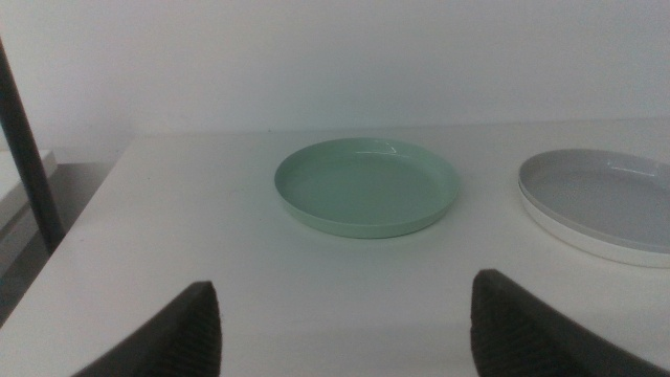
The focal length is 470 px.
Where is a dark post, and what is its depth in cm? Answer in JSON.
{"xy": [25, 147], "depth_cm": 40.5}
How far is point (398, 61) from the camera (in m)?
0.60
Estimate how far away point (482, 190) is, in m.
0.48
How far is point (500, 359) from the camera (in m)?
0.10
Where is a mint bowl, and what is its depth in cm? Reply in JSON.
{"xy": [365, 187], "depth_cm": 48.8}
